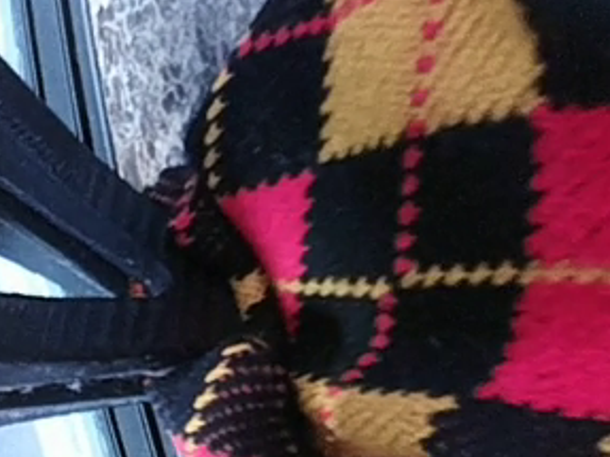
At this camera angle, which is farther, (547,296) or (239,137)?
(239,137)

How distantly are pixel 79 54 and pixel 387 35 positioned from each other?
0.388 feet

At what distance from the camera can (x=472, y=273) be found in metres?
0.08

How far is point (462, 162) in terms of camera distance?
2.92 inches

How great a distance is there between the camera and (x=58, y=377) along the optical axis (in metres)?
0.09

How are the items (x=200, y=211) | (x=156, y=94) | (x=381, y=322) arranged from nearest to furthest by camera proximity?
1. (x=381, y=322)
2. (x=200, y=211)
3. (x=156, y=94)

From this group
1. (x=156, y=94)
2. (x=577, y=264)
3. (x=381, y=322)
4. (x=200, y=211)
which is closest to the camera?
(x=577, y=264)

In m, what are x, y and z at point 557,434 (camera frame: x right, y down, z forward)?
(0.027, 0.022, 0.073)

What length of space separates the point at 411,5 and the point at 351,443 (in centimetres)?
5.7

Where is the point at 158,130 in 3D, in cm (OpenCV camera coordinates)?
(-3.0, -2.0, 14.8)

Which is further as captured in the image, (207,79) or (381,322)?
(207,79)

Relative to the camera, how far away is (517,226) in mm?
70

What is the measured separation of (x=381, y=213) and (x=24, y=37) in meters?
0.16

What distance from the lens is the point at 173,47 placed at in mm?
137

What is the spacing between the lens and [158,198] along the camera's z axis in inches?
4.63

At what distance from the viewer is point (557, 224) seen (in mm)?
67

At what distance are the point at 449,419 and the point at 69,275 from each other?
0.07 meters

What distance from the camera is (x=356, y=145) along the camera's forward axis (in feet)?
0.28

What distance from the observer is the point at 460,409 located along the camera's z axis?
0.267 ft

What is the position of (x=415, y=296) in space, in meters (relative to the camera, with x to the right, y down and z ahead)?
(0.013, 0.008, 0.083)

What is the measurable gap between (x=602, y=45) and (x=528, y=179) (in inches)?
0.60

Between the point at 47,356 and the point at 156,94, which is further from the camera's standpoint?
the point at 156,94

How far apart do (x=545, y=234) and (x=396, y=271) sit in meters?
0.02
